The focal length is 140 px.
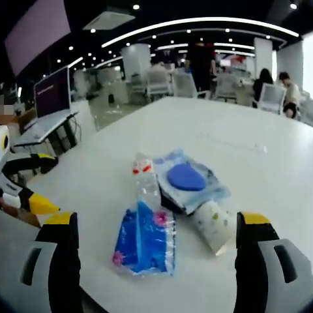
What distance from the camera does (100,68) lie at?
165.49 inches

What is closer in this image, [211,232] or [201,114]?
[211,232]

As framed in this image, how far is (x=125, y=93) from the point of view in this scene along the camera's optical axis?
4.013 m

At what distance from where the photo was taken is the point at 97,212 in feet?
0.911

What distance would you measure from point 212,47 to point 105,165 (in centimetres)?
296.7

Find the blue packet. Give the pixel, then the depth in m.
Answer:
(145, 241), 0.201 m

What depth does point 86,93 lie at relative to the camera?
4.254m

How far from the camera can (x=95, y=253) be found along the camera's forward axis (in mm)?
196

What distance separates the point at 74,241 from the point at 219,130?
0.579m

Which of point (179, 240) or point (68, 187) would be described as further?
point (68, 187)

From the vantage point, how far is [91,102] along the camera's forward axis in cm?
430.8

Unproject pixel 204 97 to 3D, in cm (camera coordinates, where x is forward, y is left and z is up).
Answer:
(220.8, -85.7, 105.0)

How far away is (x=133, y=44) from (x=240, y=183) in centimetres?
544.6

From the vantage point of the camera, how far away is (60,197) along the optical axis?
31.8 cm

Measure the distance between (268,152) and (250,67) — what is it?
5.528 m

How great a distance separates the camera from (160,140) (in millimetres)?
511

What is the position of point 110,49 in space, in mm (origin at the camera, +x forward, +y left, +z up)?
(3994, 1801, 4197)
